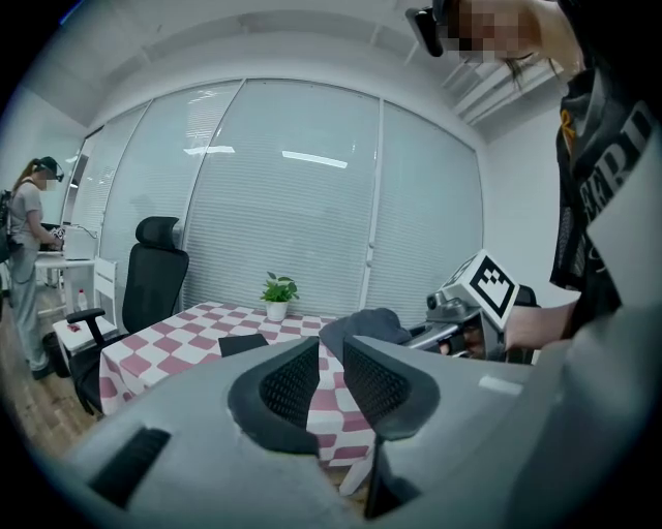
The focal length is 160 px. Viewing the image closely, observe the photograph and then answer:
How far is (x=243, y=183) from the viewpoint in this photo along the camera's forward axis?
0.766 m

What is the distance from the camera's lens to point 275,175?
31.12 inches

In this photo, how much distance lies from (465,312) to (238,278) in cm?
91.7

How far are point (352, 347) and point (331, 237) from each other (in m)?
0.773

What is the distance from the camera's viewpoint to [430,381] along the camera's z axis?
0.152 ft

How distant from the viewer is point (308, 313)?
0.835 metres

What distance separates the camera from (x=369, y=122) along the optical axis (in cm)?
86.1

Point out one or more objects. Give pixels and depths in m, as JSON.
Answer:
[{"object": "blinds", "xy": [278, 206], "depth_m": 0.799}]

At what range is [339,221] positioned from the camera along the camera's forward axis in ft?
2.782

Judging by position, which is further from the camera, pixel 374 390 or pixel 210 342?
pixel 210 342

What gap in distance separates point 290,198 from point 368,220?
0.460 meters

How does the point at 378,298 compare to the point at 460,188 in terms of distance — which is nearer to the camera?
the point at 378,298

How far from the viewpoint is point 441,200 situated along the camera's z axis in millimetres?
952

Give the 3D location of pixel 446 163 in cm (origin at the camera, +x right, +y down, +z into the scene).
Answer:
(92.7, -80.0, 96.5)

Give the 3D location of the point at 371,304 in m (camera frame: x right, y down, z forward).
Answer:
(0.238, 0.246, 0.884)

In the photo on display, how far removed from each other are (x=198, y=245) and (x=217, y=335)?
592mm

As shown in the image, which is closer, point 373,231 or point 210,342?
point 210,342

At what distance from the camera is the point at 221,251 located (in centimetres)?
76.0
